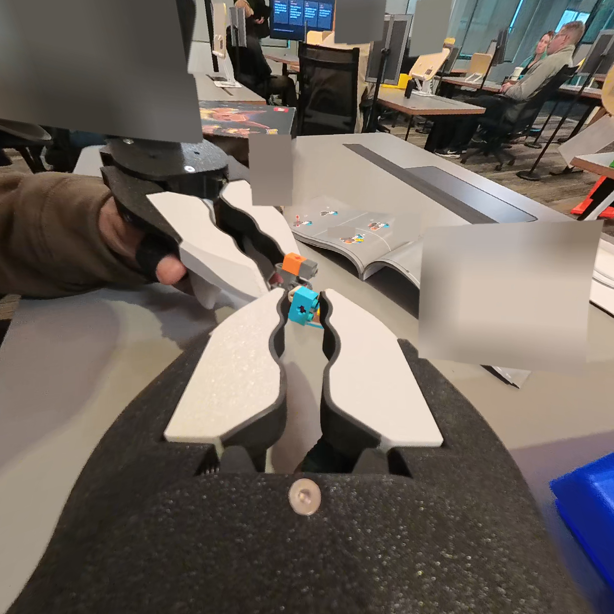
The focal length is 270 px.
How much depth separates the point at x=191, y=432 from the orange brick at x=295, y=261? Measure in millimeters.
I'd say 75 mm.
Estimate the camera's range to the point at x=239, y=280. Measure in millimeters.
I'd estimate 142 mm.
I want to know how far the orange brick at x=295, y=261 is from the point at x=191, y=432. Measure in millimeters.
It's about 95 mm.
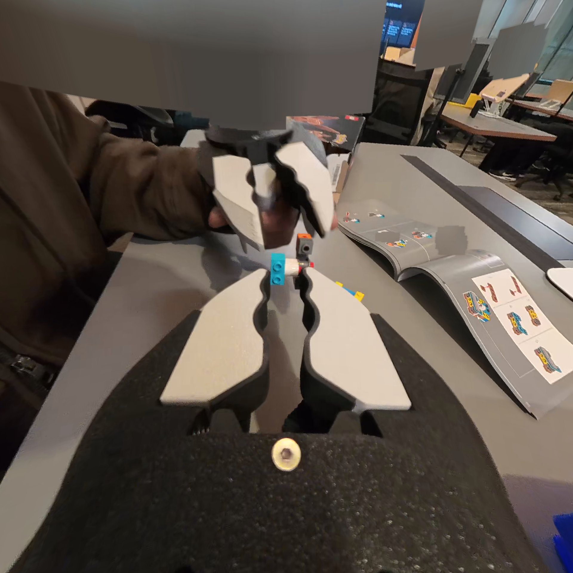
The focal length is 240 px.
How much depth separates the small lego assembly at x=289, y=266 from the lego box at x=328, y=130? Measure in millimeters.
I'd say 333 mm.
Estimate the camera's range to the grey table at x=387, y=198. Measure in millimeters.
I'd estimate 458 mm.
I want to know how far the grey table at x=387, y=198 is from the lego box at x=328, y=130. Measure in millimeters.
It's about 177 mm.
